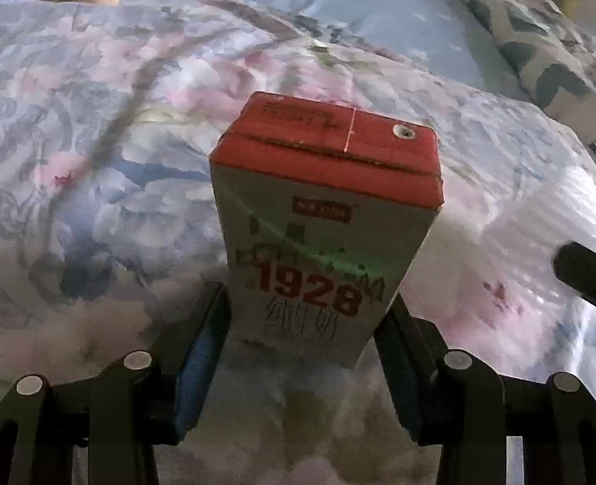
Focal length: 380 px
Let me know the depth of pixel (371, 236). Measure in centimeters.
8.1 centimeters.
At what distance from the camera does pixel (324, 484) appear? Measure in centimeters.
11.3 centimeters.
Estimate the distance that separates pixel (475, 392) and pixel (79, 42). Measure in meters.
0.313 meters.
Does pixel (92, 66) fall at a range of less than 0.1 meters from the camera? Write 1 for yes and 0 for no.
0
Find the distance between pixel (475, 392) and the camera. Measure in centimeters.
6.8 centimeters.
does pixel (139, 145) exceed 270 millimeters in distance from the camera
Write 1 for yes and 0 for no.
0
